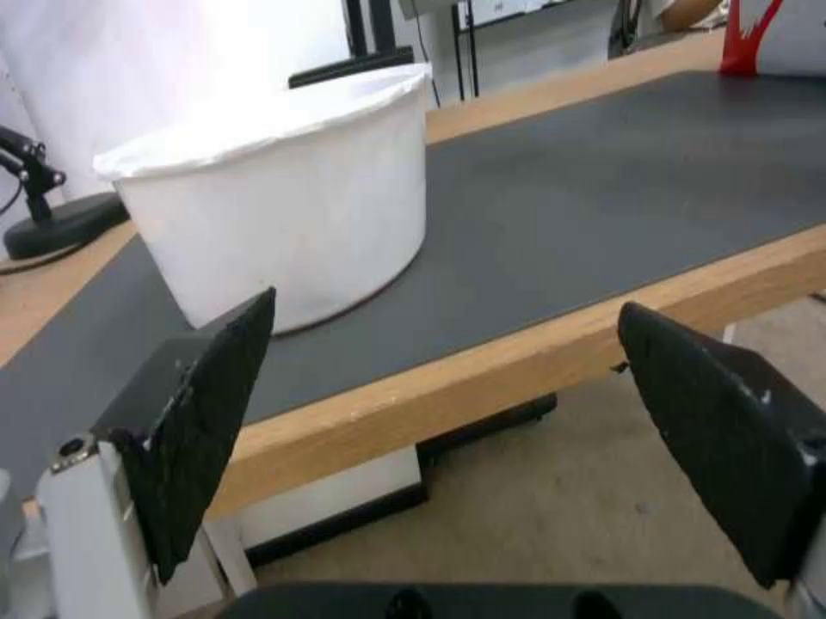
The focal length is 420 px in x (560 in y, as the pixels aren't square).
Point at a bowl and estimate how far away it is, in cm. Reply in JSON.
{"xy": [284, 205], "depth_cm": 23.1}
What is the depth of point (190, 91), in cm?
72.7
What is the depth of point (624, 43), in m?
2.100
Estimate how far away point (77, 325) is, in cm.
34.3
